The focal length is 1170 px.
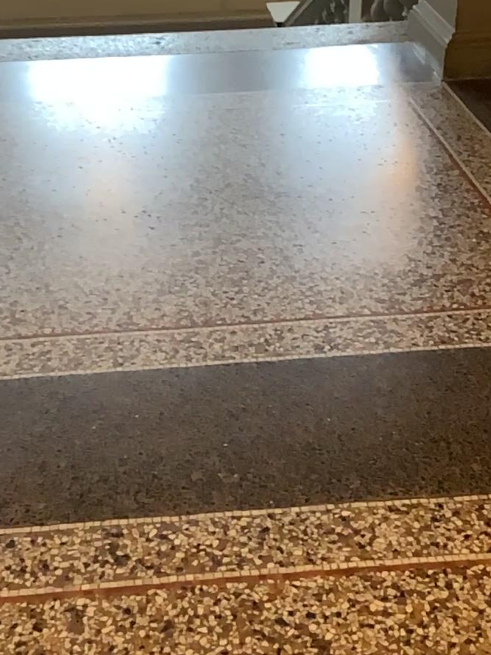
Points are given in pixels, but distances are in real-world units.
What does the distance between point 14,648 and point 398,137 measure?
2.58 meters

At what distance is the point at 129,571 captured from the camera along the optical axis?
7.03 feet

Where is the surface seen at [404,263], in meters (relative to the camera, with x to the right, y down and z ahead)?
(0.43, -0.17, 3.21)

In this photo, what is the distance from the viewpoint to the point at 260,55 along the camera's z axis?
4.96 m

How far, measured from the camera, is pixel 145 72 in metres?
4.75

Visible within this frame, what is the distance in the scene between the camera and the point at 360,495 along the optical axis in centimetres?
234

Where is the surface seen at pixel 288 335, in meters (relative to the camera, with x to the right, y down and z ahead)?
(0.11, 0.02, 2.87)

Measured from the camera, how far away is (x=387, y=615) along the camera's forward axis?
205 cm

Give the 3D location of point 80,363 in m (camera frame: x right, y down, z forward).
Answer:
(-0.39, 0.08, 2.76)

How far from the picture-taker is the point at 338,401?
262cm

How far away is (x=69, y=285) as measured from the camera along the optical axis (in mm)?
3101

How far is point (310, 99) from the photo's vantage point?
4441mm

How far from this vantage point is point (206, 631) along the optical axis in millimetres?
2014
